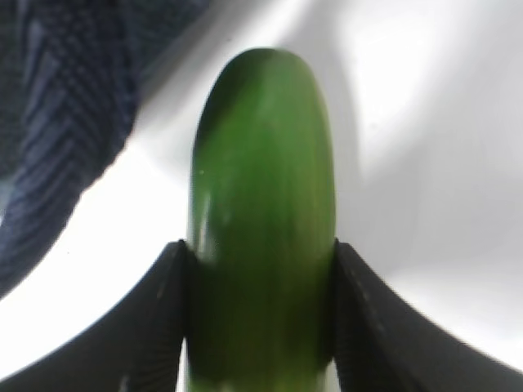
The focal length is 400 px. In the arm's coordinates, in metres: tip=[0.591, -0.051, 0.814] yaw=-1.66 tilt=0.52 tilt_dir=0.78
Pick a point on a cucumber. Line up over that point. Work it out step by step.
Cucumber: pixel (260, 238)
Spot straight below the gripper: (259, 264)
Error right in the picture ≈ 0.011 m
Error up in the picture ≈ 0.015 m
Picture right, in the arm's axes = (cos(yaw), sin(yaw)) = (cos(-1.66), sin(-1.66)) = (-0.089, -0.996)
Picture up, in the arm's axes = (-sin(yaw), cos(yaw)) = (0.996, -0.089)
Move = error right * picture right + error up * picture up = 0.011 * (-0.089, -0.996) + 0.015 * (0.996, -0.089) = (0.014, -0.012) m
Goal = tip + move = (0.591, -0.051) + (0.014, -0.012) = (0.605, -0.063) m
Distance to move = sqrt(0.014^2 + (-0.012)^2) = 0.018 m
Lined up to begin with (within 0.02 m)? 0.018 < 0.02, so yes
